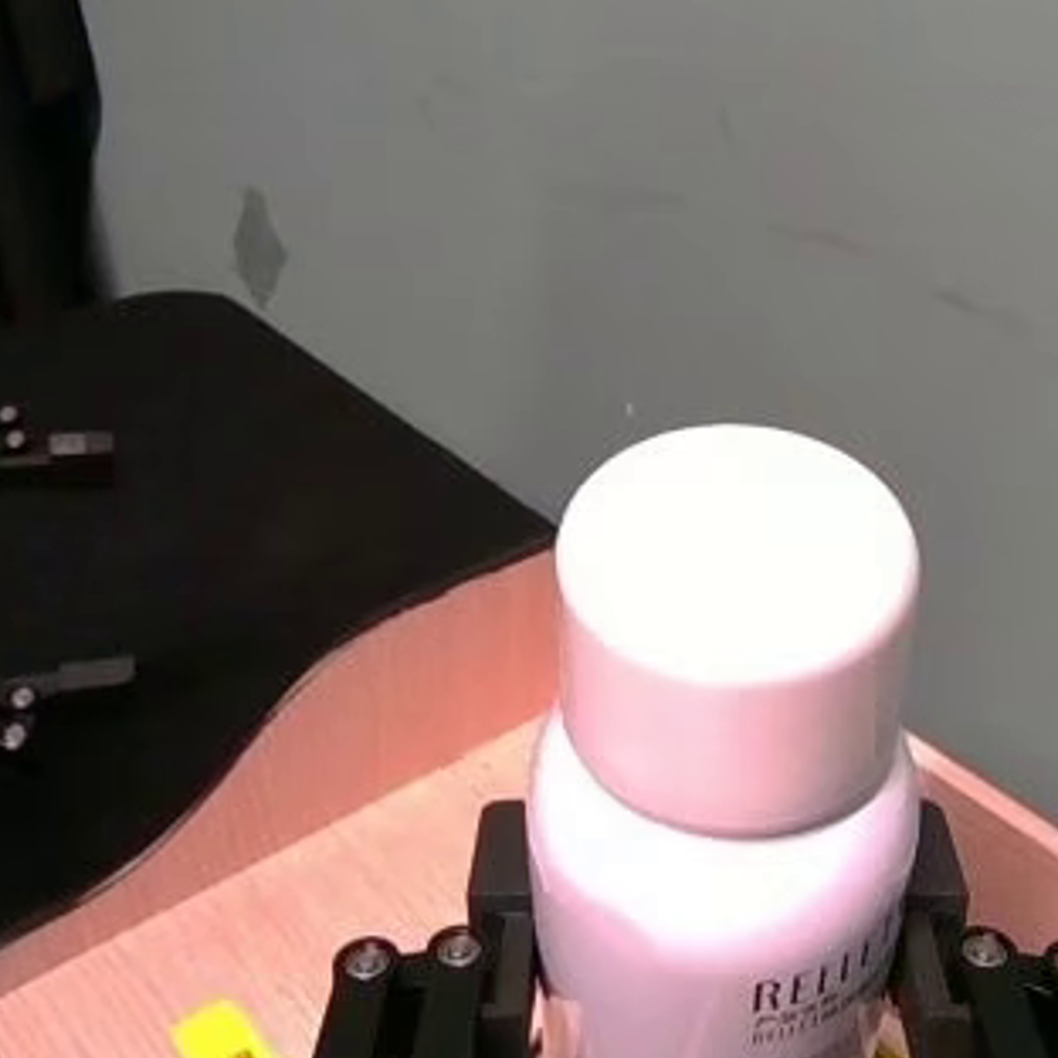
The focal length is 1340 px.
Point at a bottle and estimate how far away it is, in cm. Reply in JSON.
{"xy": [720, 778], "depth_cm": 11.8}
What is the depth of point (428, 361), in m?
0.675
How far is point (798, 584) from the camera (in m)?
0.118
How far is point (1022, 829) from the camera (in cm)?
27.2
